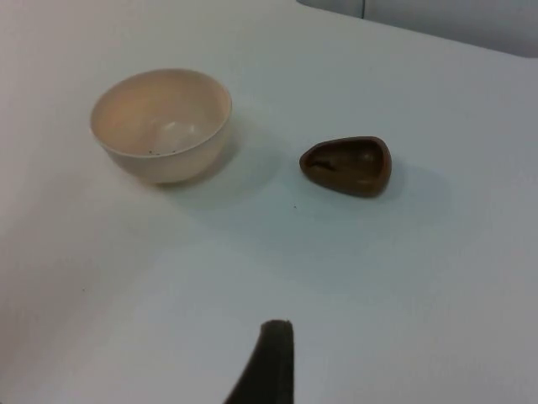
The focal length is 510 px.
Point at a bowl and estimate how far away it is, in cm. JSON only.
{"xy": [160, 122], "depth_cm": 59.8}
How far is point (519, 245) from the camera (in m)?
0.477
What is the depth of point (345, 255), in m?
0.479
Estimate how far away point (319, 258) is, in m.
0.477
